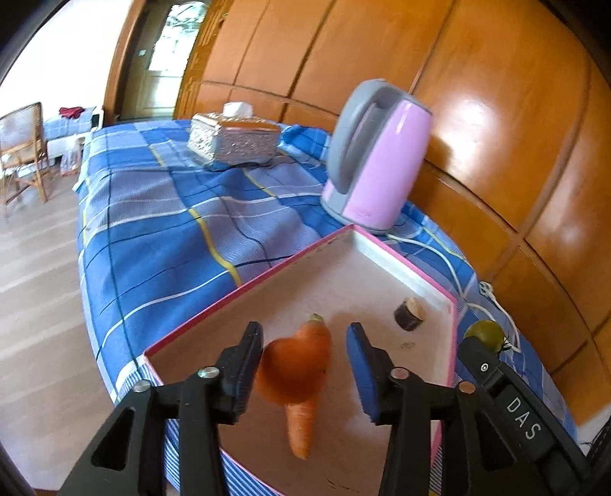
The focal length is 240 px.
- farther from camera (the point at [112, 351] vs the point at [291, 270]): The point at [291, 270].
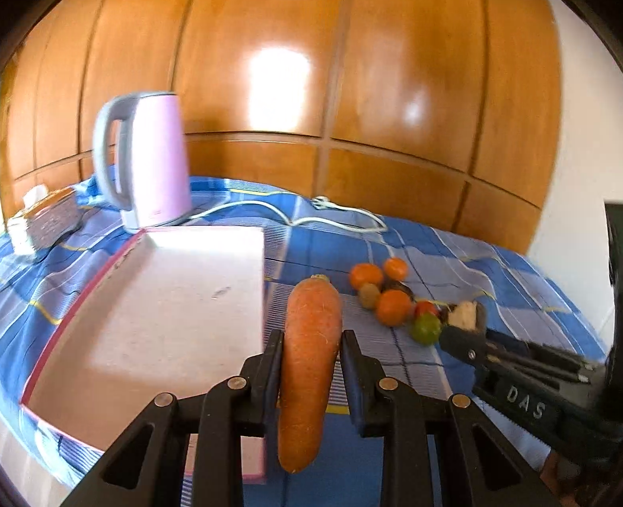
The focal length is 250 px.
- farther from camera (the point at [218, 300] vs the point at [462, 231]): The point at [462, 231].
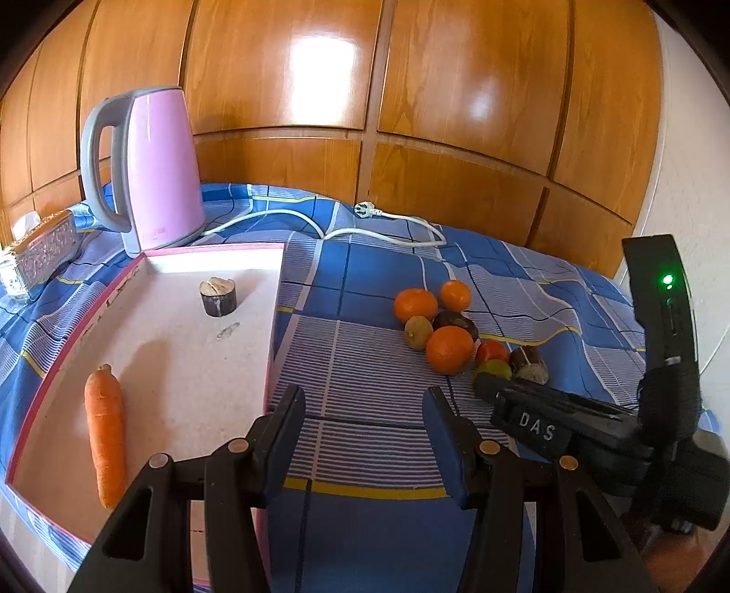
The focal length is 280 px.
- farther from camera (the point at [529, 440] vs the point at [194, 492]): The point at [529, 440].
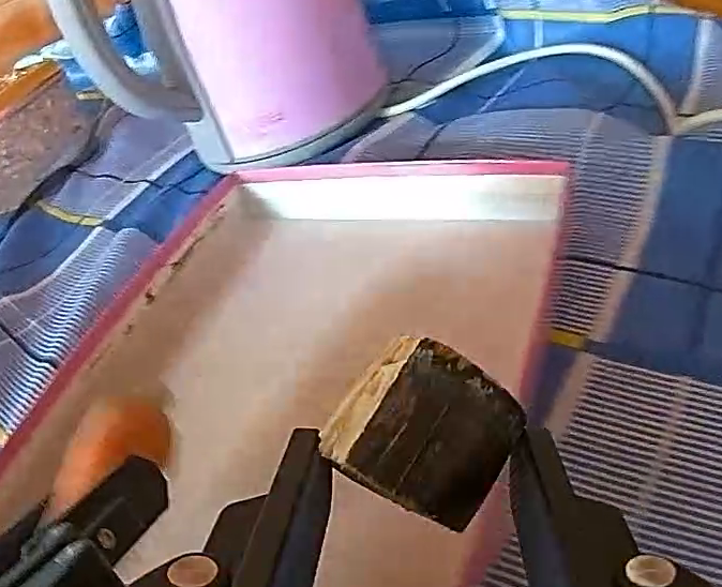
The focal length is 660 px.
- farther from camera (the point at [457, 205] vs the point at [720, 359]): The point at [457, 205].
